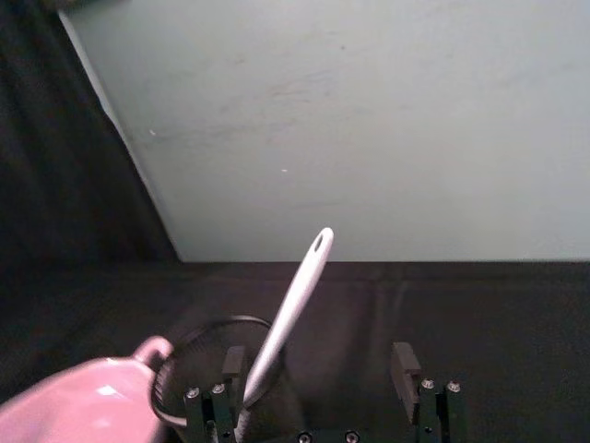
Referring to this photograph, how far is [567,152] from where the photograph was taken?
0.588m

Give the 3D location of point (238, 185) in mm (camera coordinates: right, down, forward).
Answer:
(-135, -87, 873)

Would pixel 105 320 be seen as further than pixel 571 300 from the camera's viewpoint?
Yes

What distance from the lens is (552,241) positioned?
67.5cm

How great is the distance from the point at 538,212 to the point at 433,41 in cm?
36.1

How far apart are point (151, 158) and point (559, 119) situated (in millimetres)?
858

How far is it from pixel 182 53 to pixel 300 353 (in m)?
0.652

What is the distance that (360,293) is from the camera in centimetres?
41.3

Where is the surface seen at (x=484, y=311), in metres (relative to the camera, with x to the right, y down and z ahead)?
(0.182, 0.086, 0.346)

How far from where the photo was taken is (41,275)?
686 mm

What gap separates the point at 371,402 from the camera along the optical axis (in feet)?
0.997

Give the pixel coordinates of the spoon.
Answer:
(292, 299)

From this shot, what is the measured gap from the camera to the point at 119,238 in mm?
965

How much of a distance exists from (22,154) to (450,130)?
87.1 cm

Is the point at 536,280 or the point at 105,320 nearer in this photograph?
the point at 536,280

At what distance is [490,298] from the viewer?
14.01 inches

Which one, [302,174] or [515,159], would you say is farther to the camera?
[302,174]

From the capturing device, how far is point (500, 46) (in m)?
0.545
